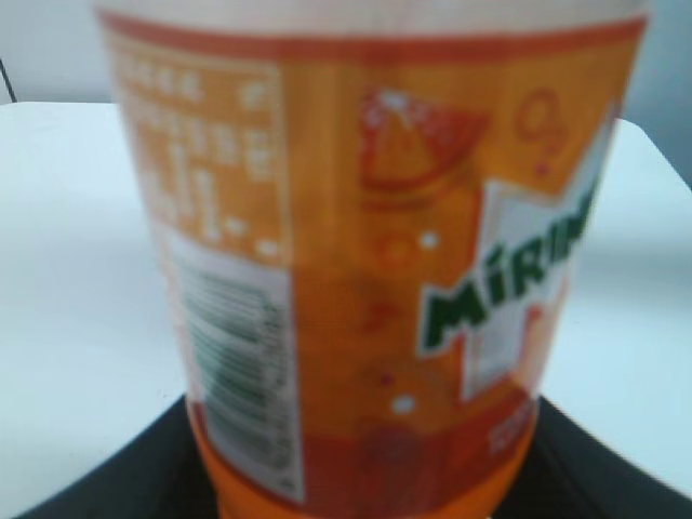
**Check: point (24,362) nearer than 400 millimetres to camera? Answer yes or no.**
yes

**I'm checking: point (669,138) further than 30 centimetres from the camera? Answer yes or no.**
yes

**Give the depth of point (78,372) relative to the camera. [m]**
0.24 metres from the camera.

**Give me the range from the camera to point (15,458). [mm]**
Point (15,458) sits about 207 millimetres away.

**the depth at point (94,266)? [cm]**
The depth is 31 centimetres.

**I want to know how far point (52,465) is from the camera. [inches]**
I'd say 8 inches.

